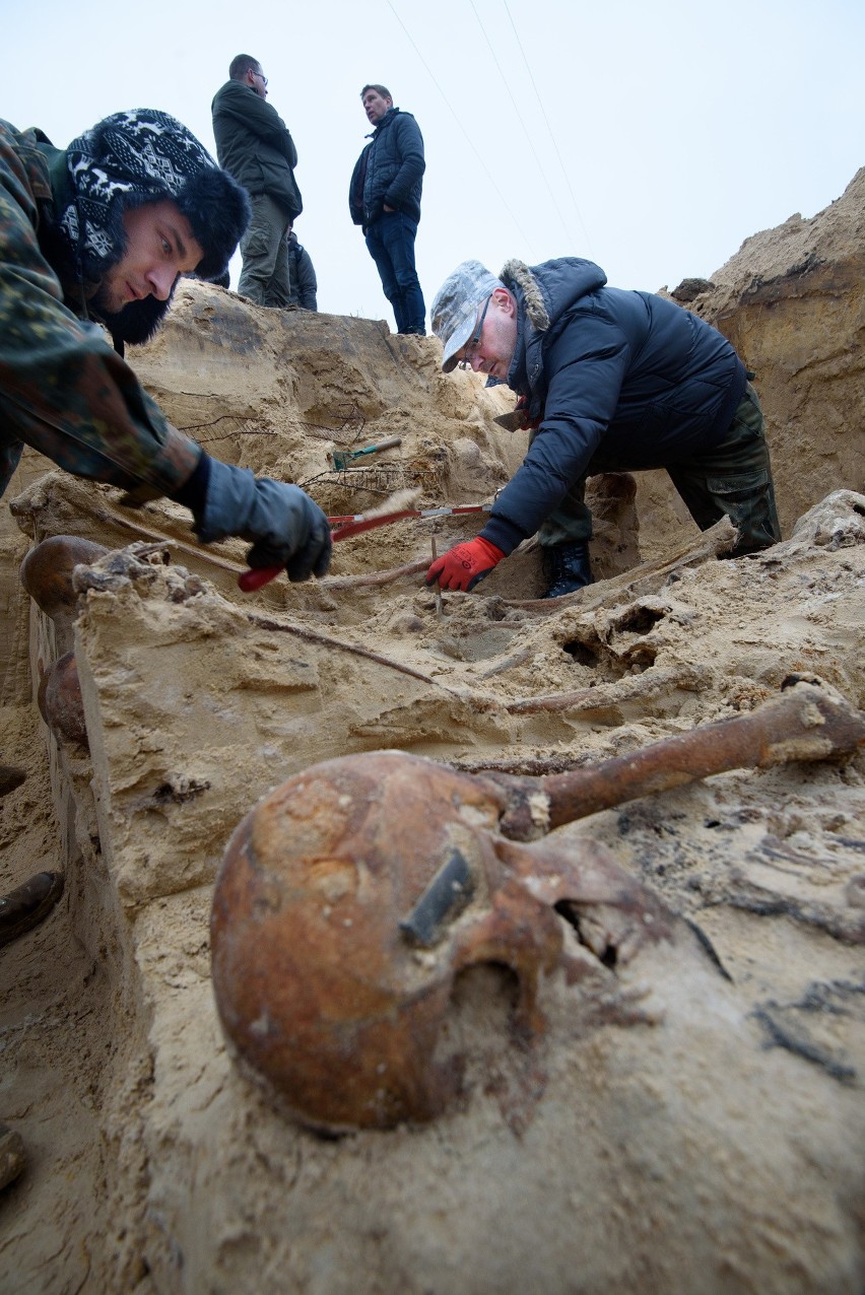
From this vantage point, how far off is the camouflage trousers at (704,488)?
A. 2.9 feet
B. 0.6 feet
C. 1.4 feet
D. 6.3 feet
=> D
Compute the depth of the black glove at (266,521) in camera coordinates.
A. 1.6 feet
B. 3.3 feet
=> B
what is distance of the camouflage baseball cap to the camera
A. 1.8 feet
B. 1.0 feet
C. 5.7 feet
D. 3.2 feet
=> C
What distance separates the jacket sleeve at (563,425) from the camera?
A. 5.1 feet
B. 10.0 feet
C. 19.9 feet
D. 2.5 feet
=> A
